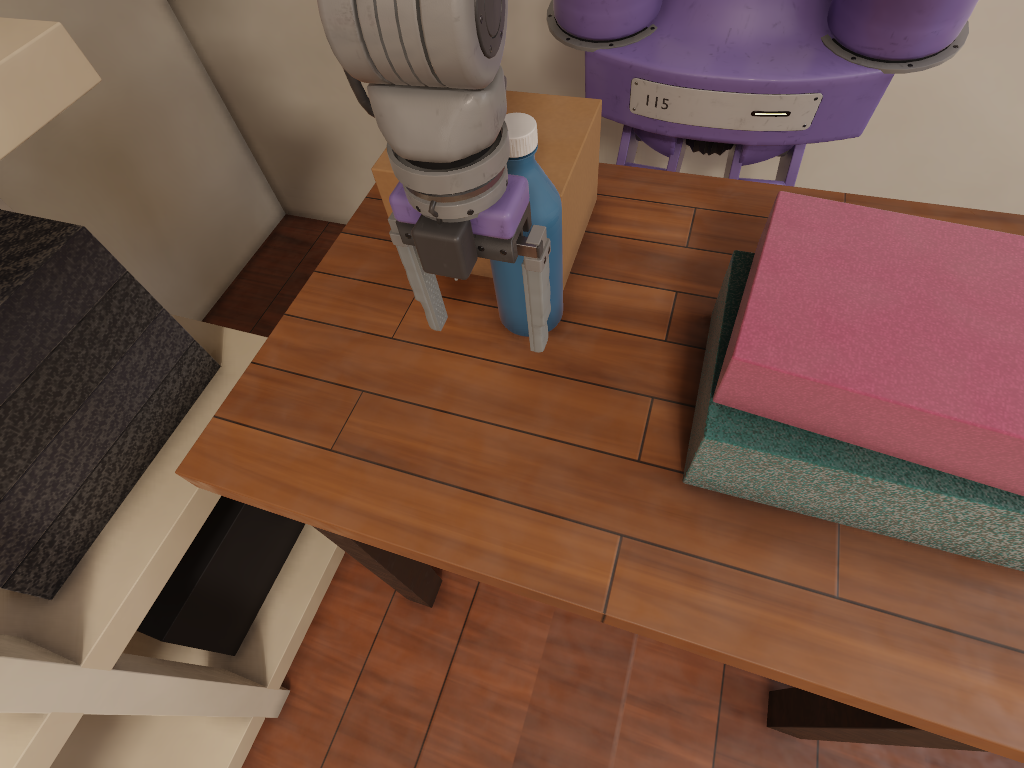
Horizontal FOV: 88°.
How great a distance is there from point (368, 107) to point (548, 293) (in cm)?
16.8

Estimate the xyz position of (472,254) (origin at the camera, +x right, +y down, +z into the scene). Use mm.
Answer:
(-25, -82, 337)

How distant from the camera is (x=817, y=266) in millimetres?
392

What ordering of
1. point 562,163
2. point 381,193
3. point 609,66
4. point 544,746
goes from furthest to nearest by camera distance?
point 544,746
point 609,66
point 381,193
point 562,163

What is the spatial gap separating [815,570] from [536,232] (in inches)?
13.39

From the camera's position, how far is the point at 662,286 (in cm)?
59.0

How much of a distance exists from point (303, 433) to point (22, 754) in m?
0.47

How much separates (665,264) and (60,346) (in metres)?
0.69

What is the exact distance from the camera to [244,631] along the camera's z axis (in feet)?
3.39

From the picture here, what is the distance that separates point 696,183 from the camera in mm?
676

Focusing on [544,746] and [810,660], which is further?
[544,746]

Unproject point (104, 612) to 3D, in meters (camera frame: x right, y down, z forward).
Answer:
(-0.491, 0.275, 0.642)

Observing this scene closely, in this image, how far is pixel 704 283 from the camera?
58.7 centimetres

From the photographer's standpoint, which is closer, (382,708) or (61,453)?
(61,453)

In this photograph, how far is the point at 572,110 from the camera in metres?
0.56

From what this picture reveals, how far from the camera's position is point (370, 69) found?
0.25 m

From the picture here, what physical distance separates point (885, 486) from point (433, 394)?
384mm

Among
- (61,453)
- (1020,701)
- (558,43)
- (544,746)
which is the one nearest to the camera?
(1020,701)

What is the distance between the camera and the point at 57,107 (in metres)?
0.47

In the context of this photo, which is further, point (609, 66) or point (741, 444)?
point (609, 66)

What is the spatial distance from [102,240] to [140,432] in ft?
2.89

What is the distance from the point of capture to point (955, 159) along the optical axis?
3.469 feet

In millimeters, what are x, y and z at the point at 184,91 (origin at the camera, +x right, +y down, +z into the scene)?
(-875, -781, 1425)
